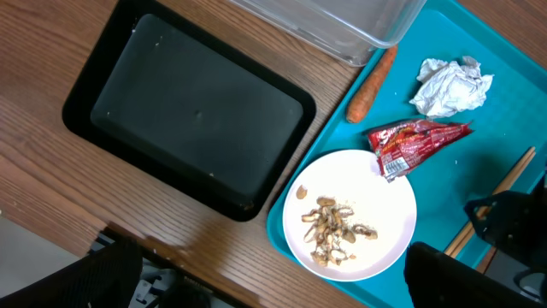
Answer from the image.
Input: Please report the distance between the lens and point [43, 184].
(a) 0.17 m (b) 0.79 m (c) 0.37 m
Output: c
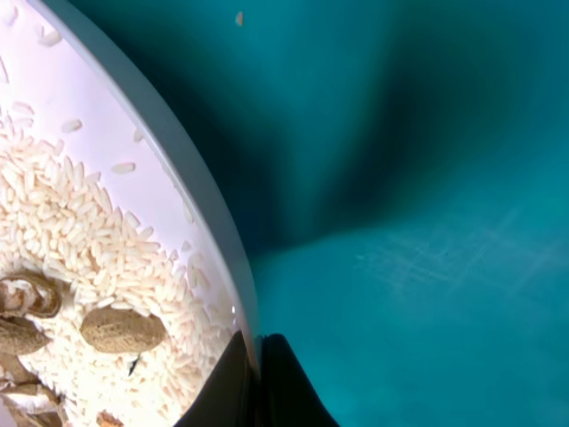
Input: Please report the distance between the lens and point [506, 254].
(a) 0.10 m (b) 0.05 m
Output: a
